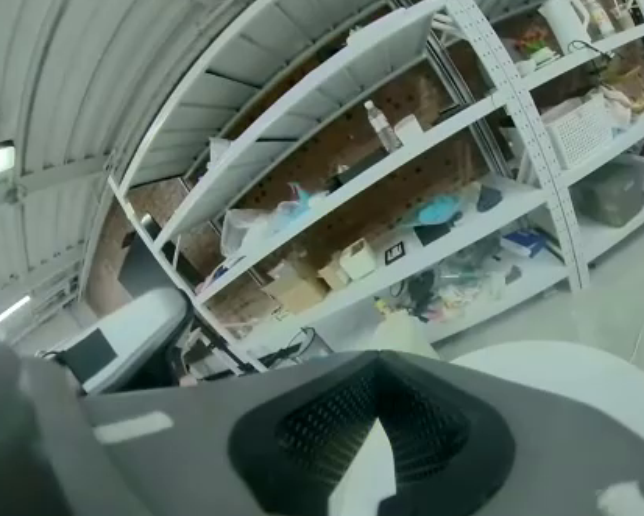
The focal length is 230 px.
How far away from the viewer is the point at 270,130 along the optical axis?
1.000 m

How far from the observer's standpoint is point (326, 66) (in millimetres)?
678

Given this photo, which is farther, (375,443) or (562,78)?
(562,78)

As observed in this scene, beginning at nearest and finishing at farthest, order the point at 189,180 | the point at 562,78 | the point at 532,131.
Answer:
the point at 532,131, the point at 562,78, the point at 189,180

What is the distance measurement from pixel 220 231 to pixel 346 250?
115.6 cm

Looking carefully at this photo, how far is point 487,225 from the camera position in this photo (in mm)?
757

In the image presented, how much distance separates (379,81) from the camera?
3.542 ft

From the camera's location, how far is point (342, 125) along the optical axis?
1307 mm

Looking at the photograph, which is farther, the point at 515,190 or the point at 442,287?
the point at 442,287

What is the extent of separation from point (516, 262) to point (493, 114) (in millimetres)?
867

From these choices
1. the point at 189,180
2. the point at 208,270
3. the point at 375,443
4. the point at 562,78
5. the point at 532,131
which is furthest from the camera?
the point at 208,270

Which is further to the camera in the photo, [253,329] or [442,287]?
[253,329]

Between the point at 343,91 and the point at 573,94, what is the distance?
1.404 metres

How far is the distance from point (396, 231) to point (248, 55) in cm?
123.8

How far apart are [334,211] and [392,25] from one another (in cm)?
112.9

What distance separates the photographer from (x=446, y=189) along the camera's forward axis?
127.2 cm

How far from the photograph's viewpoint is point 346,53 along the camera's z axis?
639mm

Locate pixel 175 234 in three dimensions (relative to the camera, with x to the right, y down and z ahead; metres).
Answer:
(-0.896, -0.127, 1.388)

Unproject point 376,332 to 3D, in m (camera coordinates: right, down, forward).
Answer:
(0.242, 0.350, 1.051)

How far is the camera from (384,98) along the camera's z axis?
45.50 inches

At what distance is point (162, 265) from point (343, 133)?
4.522ft

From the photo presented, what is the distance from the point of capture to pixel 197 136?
138.3 centimetres

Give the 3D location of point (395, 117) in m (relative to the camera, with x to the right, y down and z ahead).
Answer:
(0.398, -0.825, 1.188)
